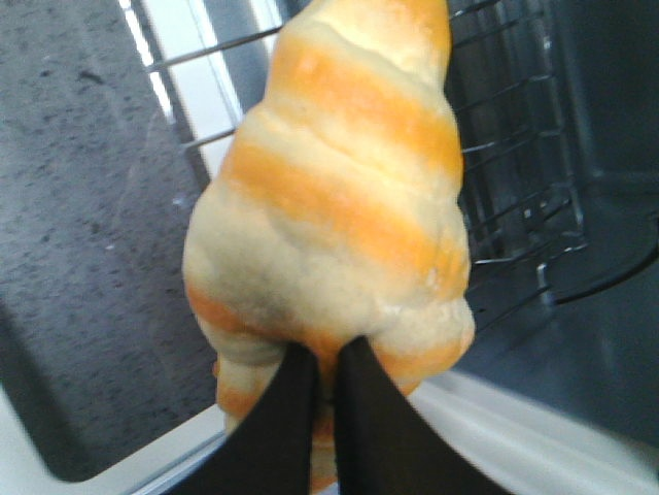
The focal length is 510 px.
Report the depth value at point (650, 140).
0.328 meters

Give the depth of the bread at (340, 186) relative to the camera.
0.104 meters

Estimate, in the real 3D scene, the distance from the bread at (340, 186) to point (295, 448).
0.052 meters

